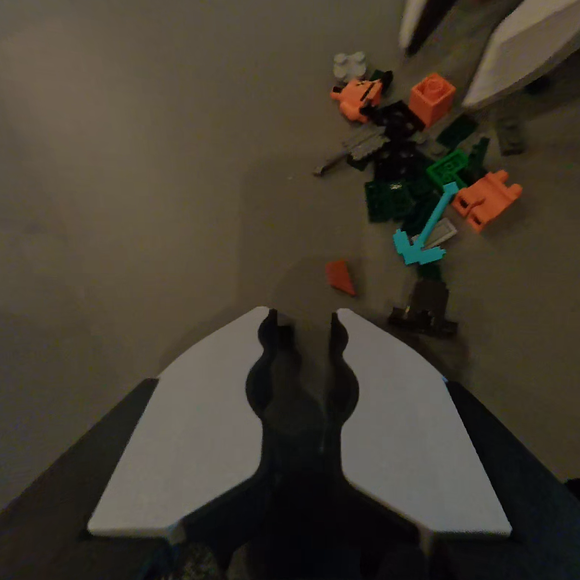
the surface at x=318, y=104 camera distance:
186 mm.
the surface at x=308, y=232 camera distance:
163 mm.
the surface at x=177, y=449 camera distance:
73 mm.
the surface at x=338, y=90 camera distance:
179 mm.
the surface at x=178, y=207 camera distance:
176 mm.
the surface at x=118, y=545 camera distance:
57 mm.
